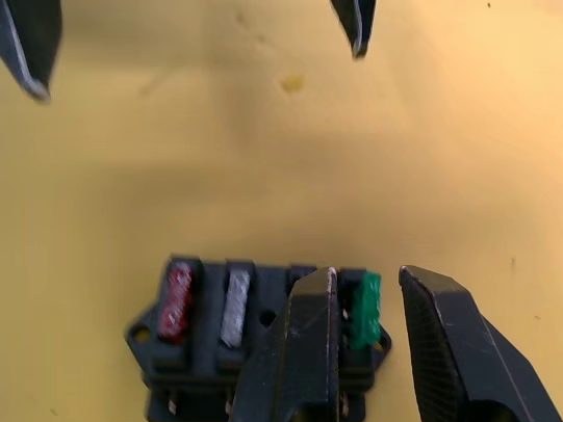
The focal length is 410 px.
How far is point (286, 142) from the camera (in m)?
0.172
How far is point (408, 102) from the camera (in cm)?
19.6
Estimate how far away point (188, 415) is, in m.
0.113
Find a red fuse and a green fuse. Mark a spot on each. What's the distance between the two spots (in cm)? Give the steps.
Red fuse: pixel (172, 327), depth ≈ 10.3 cm
Green fuse: pixel (366, 333), depth ≈ 10.7 cm
Offset in the image plane ≈ 5.0 cm
Depth offset = 10.7 - 10.3 = 0.4 cm
Straight-line distance = √(offset in the image plane² + depth offset²) = √(5.0² + 0.4²) = 5.0 cm
